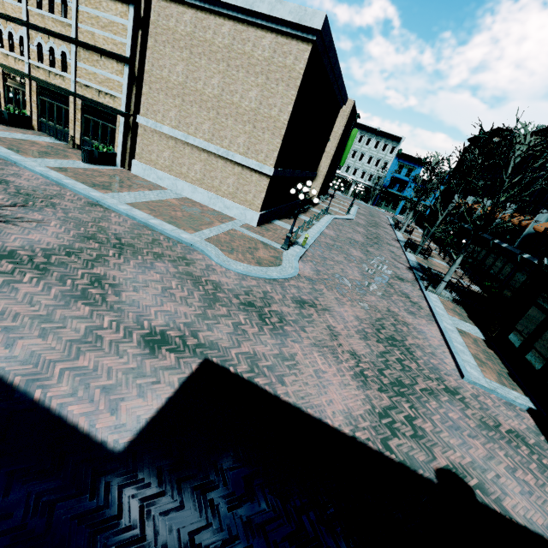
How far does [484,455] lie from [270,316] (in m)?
6.51

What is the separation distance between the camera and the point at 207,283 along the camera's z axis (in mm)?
9453

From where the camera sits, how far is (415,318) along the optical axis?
12.8m

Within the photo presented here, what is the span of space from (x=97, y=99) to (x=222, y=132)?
8.95 metres

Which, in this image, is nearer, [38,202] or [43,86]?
[38,202]

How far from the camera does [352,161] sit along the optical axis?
56.6 meters

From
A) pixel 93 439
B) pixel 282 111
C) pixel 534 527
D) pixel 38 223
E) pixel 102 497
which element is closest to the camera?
pixel 102 497

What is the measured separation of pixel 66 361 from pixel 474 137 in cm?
5329

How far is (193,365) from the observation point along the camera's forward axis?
622 centimetres

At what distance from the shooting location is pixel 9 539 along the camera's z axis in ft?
10.4

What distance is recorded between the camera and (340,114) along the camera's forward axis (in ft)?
105

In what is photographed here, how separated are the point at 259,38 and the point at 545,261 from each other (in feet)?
53.9

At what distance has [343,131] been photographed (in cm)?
3359

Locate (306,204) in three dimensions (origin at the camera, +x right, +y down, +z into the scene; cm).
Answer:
(345, -731, 2870)

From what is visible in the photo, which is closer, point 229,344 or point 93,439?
point 93,439

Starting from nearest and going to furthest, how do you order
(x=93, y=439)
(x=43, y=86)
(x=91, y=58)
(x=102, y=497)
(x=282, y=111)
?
1. (x=102, y=497)
2. (x=93, y=439)
3. (x=282, y=111)
4. (x=91, y=58)
5. (x=43, y=86)

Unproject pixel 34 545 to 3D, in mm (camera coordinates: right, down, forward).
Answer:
(-2794, 3164, 3199)

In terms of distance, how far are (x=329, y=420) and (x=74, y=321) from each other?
6.14m

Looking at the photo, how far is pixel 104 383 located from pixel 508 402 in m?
12.0

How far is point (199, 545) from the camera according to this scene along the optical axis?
3652 mm

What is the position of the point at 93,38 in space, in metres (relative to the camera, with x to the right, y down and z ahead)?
(-10.63, -13.91, 16.16)

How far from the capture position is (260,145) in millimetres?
15180

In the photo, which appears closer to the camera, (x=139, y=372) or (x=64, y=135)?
(x=139, y=372)
